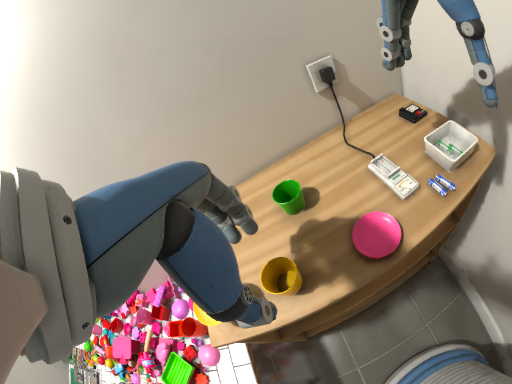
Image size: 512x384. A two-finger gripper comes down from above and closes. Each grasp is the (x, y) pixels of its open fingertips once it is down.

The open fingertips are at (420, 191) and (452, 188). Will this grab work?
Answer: No

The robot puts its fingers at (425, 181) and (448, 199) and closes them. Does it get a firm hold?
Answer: Yes

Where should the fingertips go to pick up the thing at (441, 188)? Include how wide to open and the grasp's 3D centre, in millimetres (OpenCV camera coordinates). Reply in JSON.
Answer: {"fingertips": [[423, 177], [450, 202]], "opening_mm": 82, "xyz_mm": [365, -5, 282]}

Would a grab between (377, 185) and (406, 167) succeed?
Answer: Yes

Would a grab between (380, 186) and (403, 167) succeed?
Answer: Yes

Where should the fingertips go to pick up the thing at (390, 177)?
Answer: [[381, 185], [403, 168]]

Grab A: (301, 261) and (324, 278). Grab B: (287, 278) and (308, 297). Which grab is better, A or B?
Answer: B

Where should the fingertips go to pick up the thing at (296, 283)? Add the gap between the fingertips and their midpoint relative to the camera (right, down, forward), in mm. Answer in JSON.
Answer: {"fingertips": [[289, 284], [301, 295]], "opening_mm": 30, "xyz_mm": [66, 163, 299]}

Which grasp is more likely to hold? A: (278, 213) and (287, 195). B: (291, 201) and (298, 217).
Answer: B

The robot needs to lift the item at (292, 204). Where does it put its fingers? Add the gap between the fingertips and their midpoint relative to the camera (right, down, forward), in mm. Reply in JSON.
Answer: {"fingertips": [[278, 216], [312, 197]], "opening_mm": 82, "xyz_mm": [84, 32, 412]}

